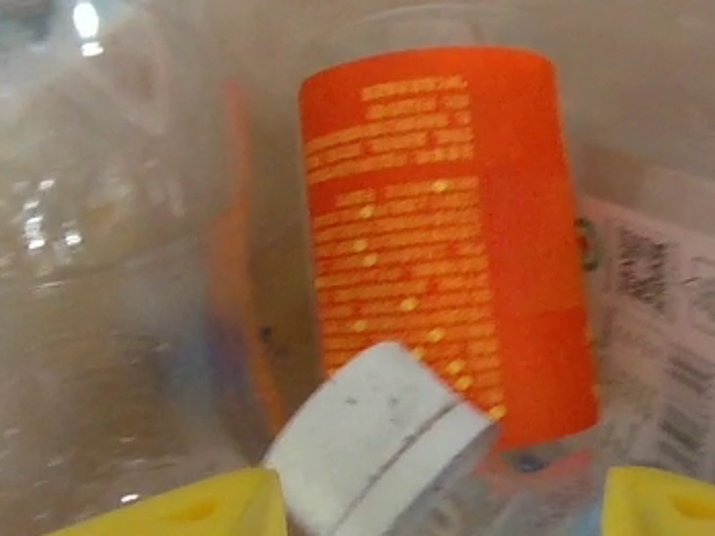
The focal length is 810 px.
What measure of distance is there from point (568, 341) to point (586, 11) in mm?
102

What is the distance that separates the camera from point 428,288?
0.468ft

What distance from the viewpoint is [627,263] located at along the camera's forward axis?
16.8cm

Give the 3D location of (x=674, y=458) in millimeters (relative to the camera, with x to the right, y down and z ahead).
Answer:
(61, 37, 152)

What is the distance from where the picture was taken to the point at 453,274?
0.143 m

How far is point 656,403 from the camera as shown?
157mm

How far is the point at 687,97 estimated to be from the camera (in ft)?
0.718

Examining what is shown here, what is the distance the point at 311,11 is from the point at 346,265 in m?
0.063

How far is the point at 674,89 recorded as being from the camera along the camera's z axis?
218 millimetres

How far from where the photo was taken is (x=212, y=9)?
0.165 m

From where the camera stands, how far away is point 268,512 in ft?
0.284

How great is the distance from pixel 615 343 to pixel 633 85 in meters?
0.089

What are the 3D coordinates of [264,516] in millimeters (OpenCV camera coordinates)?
(-9, 25, 85)
